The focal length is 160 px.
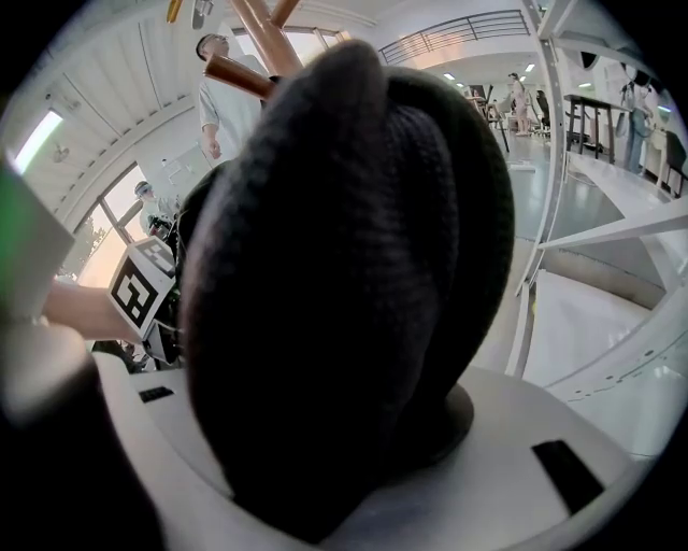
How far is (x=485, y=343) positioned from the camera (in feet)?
1.72

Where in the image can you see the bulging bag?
(345, 268)
